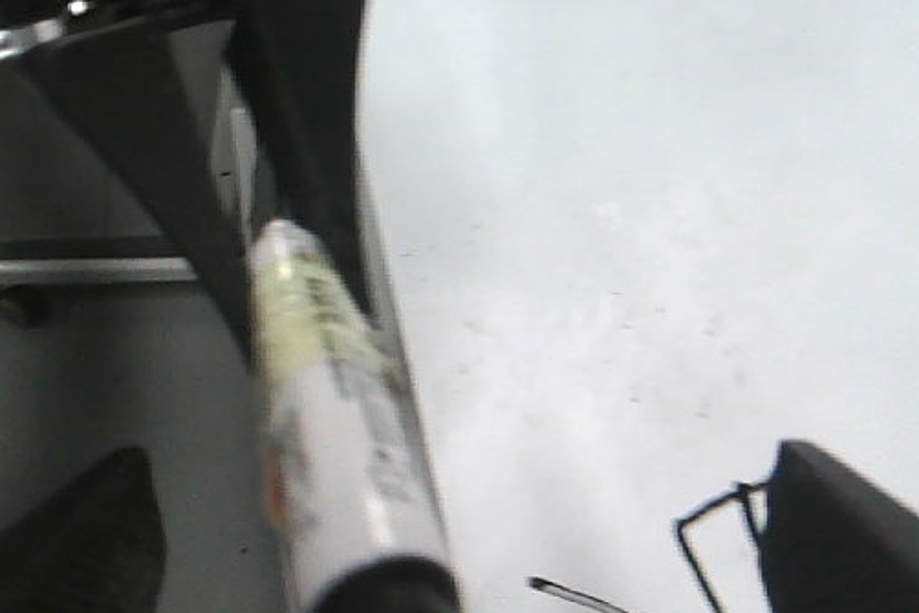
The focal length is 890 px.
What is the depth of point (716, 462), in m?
0.275
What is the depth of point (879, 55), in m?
0.302
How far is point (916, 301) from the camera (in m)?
0.265
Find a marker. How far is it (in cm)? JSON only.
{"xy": [348, 498], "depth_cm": 13.1}
